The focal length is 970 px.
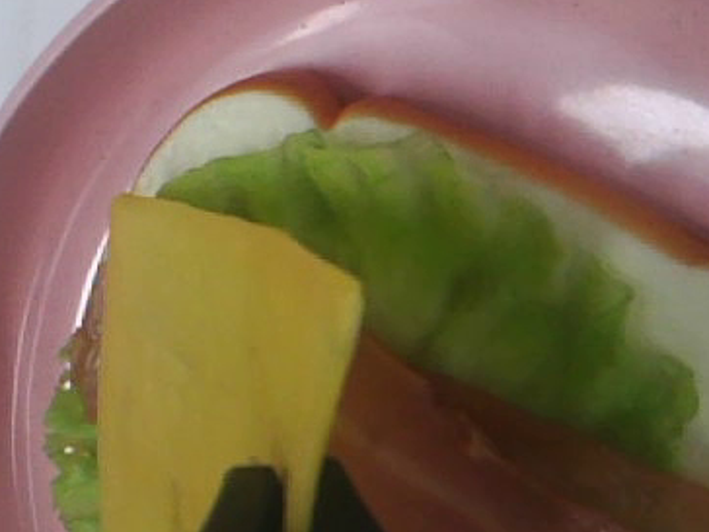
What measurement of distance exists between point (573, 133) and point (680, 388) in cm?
4.6

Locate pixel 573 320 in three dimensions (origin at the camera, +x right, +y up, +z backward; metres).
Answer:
(0.032, -0.008, -0.147)

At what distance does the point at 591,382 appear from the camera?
14.6 cm

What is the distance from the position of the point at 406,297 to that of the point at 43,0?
0.383ft

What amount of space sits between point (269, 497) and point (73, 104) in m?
0.11

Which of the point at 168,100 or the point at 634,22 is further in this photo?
the point at 168,100

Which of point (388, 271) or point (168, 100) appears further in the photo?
point (168, 100)

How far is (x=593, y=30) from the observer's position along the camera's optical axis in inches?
6.29

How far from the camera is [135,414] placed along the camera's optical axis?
0.16 metres

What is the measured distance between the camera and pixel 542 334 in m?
0.15

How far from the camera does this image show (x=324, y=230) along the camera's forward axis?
158 mm

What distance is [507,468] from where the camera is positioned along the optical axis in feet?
0.48

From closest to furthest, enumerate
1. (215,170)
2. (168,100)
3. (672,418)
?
1. (672,418)
2. (215,170)
3. (168,100)

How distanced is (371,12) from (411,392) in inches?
2.66

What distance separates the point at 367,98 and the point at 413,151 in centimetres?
2.6

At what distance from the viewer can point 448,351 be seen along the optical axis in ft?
0.50

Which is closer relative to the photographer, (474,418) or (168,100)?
(474,418)

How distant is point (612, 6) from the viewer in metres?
0.16

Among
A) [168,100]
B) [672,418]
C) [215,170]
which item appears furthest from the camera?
[168,100]

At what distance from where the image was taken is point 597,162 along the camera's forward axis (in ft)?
0.54

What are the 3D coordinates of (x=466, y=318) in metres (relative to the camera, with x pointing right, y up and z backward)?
(0.017, -0.008, -0.152)

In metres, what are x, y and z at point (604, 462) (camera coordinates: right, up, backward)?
(0.035, -0.028, -0.143)
